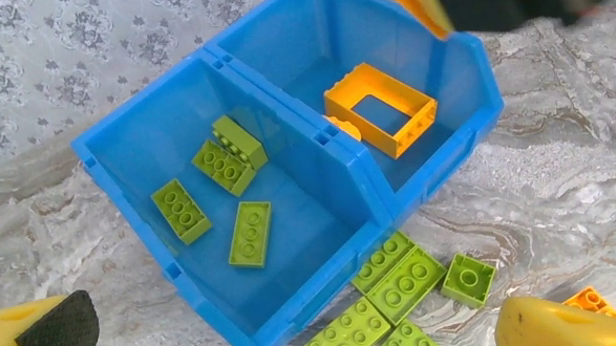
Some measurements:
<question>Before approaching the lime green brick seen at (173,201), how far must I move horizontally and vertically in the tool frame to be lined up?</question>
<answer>To line the gripper up with the lime green brick seen at (173,201) in its own frame, it should move 4.6 inches left and 5.5 inches down.</answer>
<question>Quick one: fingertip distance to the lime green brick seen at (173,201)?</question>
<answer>The gap between the jaw tips and the lime green brick seen at (173,201) is about 13.4 inches.</answer>
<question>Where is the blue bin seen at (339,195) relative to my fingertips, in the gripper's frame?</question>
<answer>Using the gripper's own axes, the move from the fingertips to the blue bin seen at (339,195) is 1.6 inches right, 4.0 inches down and 9.3 inches forward.</answer>
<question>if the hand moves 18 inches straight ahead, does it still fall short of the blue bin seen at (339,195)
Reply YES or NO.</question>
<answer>NO</answer>
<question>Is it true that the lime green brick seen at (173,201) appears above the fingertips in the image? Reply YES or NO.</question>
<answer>YES.</answer>
